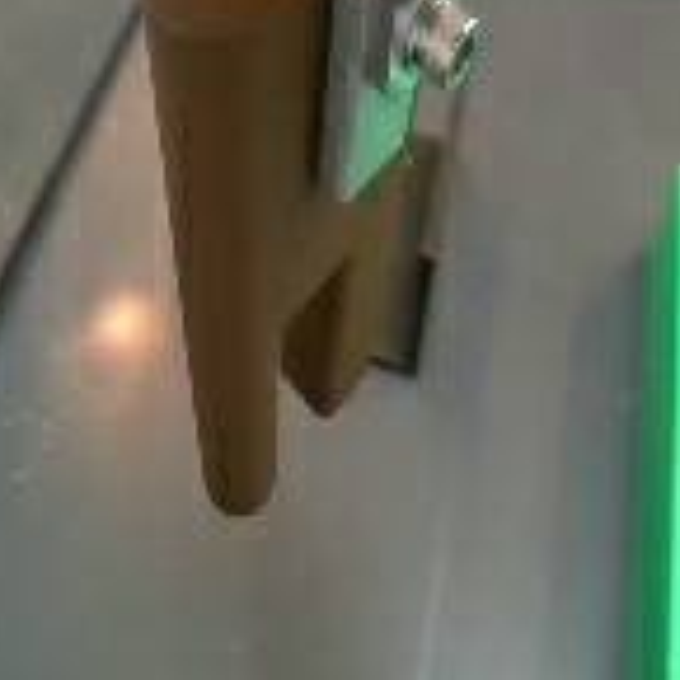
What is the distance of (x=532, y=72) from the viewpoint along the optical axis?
469 millimetres

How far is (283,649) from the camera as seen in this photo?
321 millimetres

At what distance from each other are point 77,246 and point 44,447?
0.310 ft

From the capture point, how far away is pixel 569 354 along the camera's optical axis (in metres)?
0.386

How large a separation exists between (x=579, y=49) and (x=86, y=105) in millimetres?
315

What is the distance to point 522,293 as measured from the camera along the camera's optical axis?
40.0 centimetres

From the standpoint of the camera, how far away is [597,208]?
0.425m

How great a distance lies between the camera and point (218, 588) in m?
0.330

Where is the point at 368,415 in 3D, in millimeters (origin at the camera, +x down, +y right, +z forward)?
(27, 13, 367)

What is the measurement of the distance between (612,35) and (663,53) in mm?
32

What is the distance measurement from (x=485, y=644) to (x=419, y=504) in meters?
0.052

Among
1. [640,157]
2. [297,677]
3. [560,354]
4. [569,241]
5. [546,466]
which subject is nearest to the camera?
[297,677]

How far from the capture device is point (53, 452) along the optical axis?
1.156 ft

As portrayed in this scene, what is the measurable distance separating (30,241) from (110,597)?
0.167m

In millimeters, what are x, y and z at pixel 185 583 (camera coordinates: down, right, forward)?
(81, -69, 330)

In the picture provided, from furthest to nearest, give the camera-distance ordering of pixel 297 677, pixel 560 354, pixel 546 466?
1. pixel 560 354
2. pixel 546 466
3. pixel 297 677

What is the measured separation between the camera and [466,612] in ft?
1.089

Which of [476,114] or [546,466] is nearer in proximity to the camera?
[546,466]

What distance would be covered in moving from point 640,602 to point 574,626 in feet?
0.090

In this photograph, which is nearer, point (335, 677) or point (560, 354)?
point (335, 677)

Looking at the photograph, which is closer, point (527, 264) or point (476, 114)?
point (527, 264)

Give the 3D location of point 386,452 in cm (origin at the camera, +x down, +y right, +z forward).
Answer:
(3.9, 2.1, 36.0)

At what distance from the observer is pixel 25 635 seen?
1.041 ft
